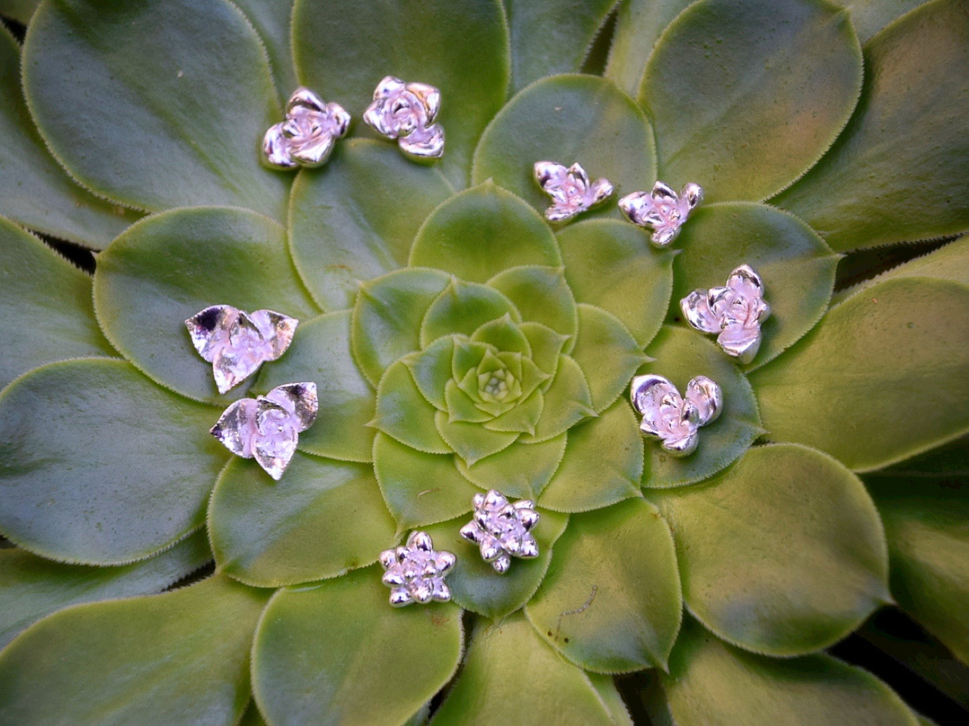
**Question:** To pick up the green succulent leaf near 779,551, how wide is it across? (Unit: mm)
**Answer:** 22

**Question:** In this picture, how far from the camera is the green succulent leaf near 779,551? (Unit: mm)
**Answer:** 109

